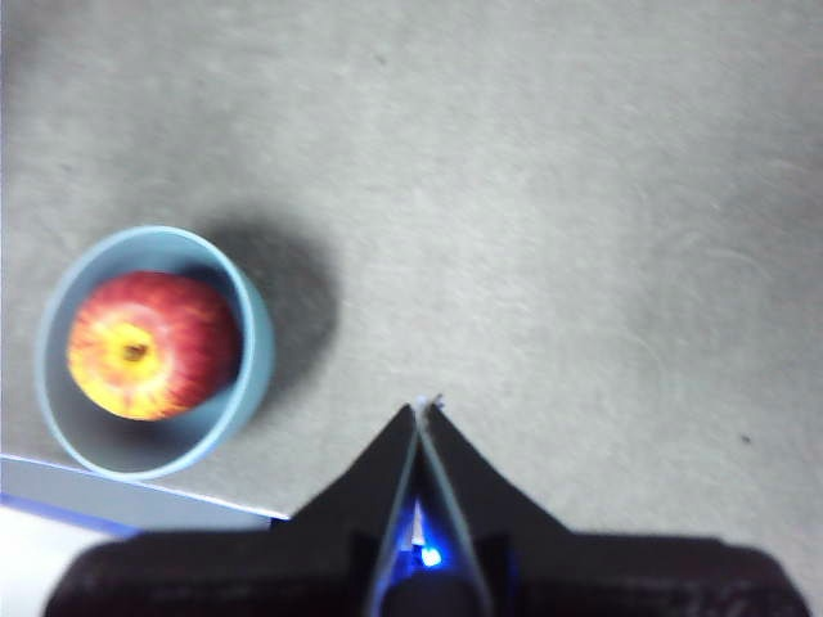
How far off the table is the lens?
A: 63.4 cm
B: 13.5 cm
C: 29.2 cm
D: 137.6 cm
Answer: C: 29.2 cm
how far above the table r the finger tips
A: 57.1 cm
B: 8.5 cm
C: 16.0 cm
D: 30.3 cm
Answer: C: 16.0 cm
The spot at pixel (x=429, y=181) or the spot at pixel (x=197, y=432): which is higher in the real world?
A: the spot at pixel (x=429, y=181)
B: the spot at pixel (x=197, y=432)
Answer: B: the spot at pixel (x=197, y=432)
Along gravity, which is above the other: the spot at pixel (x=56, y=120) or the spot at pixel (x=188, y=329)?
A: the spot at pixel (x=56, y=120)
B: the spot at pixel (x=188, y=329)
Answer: B: the spot at pixel (x=188, y=329)
